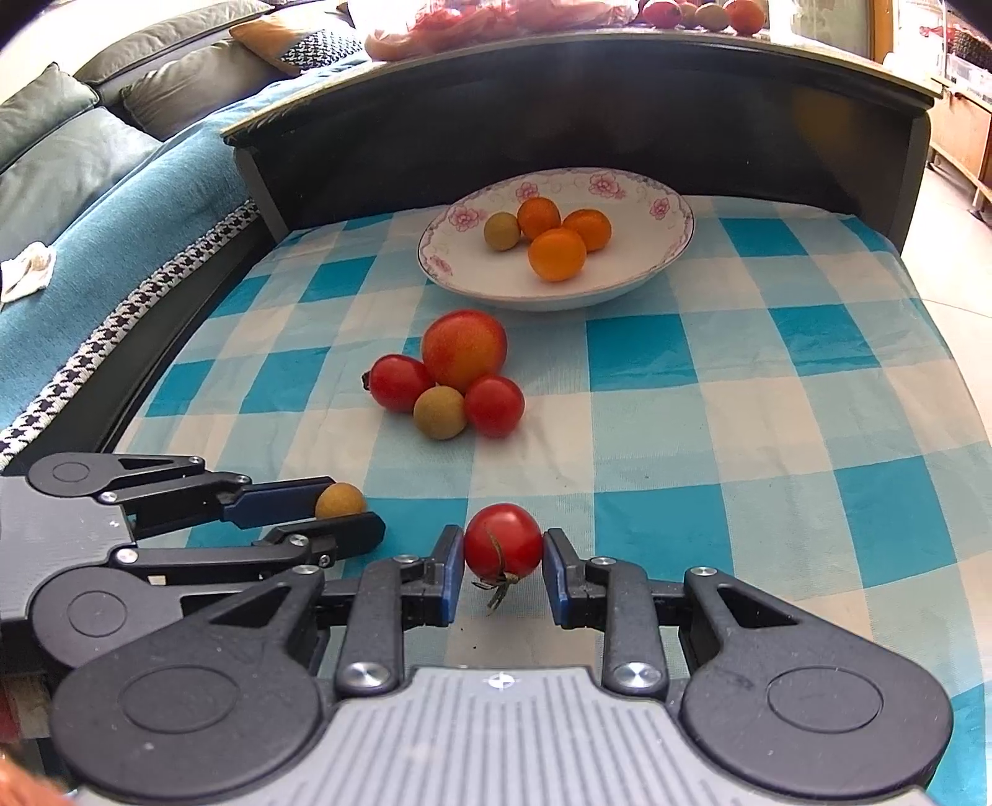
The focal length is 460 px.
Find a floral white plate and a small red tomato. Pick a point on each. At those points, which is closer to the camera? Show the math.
Floral white plate: at (649, 216), depth ≈ 29.7 cm
Small red tomato: at (397, 379), depth ≈ 23.7 cm
Comparison: 23.7 < 29.7
Answer: small red tomato
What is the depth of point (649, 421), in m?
0.21
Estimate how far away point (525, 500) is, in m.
0.20
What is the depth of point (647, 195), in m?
0.30
